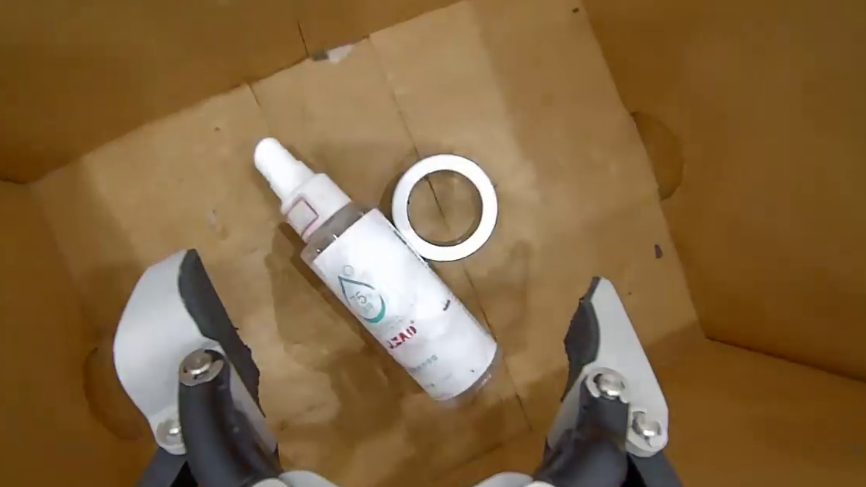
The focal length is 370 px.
the white dropper bottle located at column 387, row 288 measured length (millimeters) = 141
the white dropper bottle located at column 387, row 288 real width (millimeters) = 38
